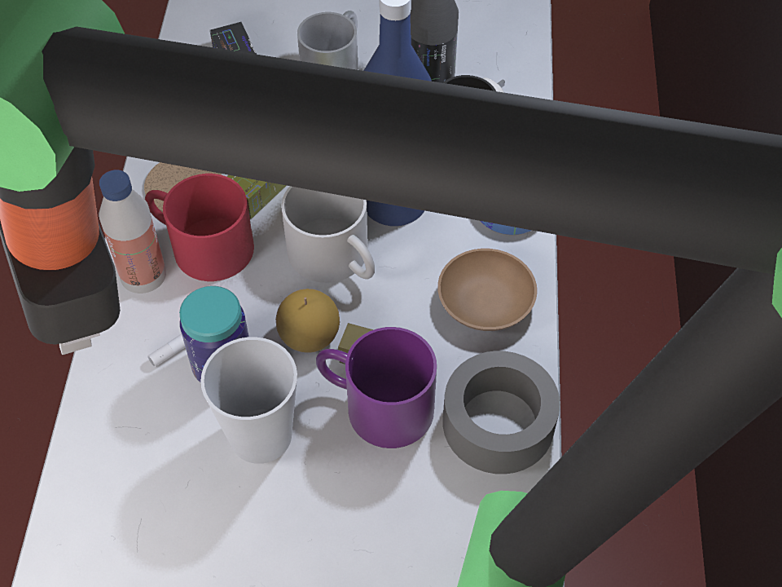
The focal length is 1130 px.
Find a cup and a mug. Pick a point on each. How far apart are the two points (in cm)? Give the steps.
Cup: at (252, 392), depth ~ 112.3 cm
Mug: at (326, 249), depth ~ 119.3 cm
Difference across the image ~ 16.1 cm
Depth difference = 119.3 - 112.3 = 7.0 cm
Distance = sqrt(difference across the image**2 + depth difference**2) = sqrt(16.1**2 + 7.0**2) = 17.6 cm
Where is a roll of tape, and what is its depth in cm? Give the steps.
Pixel: (511, 381)
Edge pixels: (492, 473), (509, 352)
Size in pixels = sqrt((509 - 492)**2 + (473 - 352)**2) = 122 px
Actual size ~ 12.2 cm
Depth = focal length * actual size / size in pixels = 1130 * 12.2 / 122 = 113.0 cm
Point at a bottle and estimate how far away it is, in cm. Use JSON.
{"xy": [130, 234], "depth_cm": 115.1}
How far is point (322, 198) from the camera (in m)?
1.260
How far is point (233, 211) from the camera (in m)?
1.271
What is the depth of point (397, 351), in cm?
113.4
